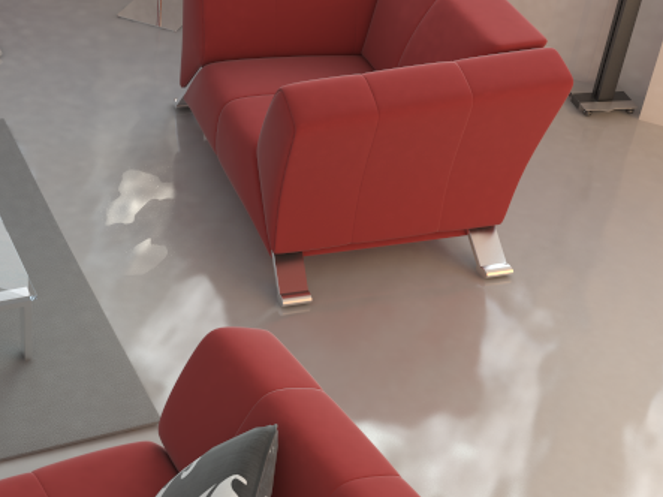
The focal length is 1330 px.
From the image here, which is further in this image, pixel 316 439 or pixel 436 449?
pixel 436 449

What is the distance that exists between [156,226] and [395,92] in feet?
3.23

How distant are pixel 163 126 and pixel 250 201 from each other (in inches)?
33.9

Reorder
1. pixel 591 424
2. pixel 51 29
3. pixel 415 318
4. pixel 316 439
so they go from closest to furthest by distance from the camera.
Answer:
pixel 316 439
pixel 591 424
pixel 415 318
pixel 51 29

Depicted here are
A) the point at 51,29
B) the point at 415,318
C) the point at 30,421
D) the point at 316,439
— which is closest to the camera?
the point at 316,439

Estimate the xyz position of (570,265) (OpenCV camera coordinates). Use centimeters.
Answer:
(80, 6, 456)

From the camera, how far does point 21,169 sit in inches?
182

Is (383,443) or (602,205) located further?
(602,205)

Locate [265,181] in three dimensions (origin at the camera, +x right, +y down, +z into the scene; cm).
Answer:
(-20, -21, 410)

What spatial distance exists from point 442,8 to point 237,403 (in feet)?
6.62

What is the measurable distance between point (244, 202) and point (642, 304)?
4.41ft

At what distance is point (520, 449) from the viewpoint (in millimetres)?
3802

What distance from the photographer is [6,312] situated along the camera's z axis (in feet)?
13.1

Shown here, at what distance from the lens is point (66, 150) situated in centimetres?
476

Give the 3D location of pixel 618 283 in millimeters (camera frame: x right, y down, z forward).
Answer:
(952, 119, 4512)

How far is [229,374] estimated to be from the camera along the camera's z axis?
2.91 m

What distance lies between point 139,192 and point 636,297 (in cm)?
171

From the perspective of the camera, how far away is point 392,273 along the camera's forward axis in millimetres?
4405

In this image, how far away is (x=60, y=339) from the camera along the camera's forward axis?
392cm

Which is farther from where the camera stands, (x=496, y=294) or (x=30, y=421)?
(x=496, y=294)

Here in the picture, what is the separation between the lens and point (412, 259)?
14.7 ft

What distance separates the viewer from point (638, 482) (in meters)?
3.76

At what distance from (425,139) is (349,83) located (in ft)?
1.00
